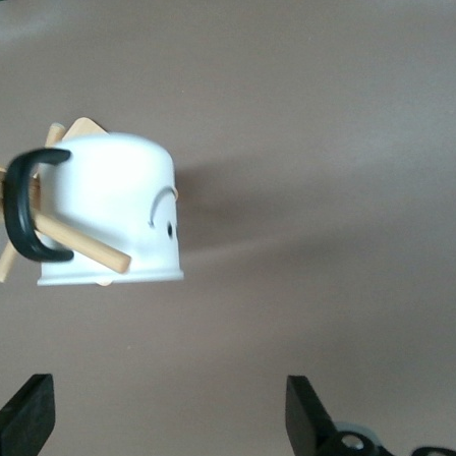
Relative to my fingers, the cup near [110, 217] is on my left.
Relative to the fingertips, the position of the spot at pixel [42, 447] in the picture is lower.
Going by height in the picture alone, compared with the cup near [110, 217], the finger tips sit lower.
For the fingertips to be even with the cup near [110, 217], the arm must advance 73 mm.
